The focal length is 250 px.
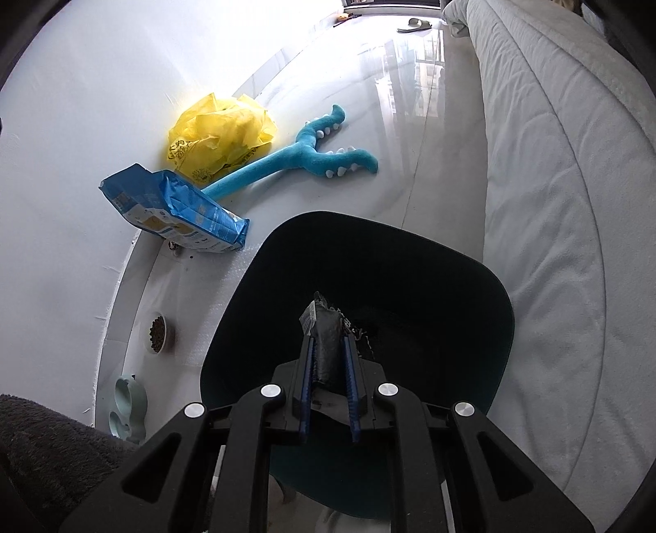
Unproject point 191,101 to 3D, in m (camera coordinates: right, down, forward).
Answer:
(-0.453, -0.583, 0.598)

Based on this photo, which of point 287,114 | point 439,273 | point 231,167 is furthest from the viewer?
point 287,114

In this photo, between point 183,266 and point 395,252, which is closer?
point 395,252

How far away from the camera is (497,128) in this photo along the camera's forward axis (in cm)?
21.2

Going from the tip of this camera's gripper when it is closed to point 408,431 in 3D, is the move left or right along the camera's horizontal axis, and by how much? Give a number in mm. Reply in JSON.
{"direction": "right", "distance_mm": 22}

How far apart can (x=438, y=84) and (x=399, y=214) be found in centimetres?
56.8

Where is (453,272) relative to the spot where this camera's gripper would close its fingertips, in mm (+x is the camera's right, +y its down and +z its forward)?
(92, -39, 41)

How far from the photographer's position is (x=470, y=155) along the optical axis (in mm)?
491

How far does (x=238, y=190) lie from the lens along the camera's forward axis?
24.08 inches

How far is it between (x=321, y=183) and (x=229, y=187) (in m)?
0.241

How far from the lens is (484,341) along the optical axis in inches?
6.51

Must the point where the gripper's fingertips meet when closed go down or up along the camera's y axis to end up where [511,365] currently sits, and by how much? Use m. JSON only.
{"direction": "down", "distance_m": 0.021}

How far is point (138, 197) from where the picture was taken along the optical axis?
1.156ft

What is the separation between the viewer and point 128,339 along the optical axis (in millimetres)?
624

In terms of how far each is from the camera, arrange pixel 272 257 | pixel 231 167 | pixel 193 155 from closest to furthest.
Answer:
pixel 272 257, pixel 193 155, pixel 231 167

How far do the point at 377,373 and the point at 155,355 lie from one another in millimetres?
718

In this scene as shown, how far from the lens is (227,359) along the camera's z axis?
207mm

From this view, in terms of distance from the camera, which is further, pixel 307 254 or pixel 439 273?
pixel 307 254

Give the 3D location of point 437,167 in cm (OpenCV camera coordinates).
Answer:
(25.3, -25.1, 50.5)

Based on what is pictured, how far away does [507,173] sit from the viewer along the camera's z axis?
0.612 feet

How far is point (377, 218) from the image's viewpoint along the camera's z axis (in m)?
0.507

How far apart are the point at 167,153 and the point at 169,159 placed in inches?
1.69

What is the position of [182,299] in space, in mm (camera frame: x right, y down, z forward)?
(-384, 61, 588)

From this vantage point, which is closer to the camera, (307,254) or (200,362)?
(307,254)

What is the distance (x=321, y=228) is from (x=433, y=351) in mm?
278

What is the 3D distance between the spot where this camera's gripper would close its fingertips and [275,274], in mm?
118

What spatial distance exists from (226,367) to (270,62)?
1211 mm
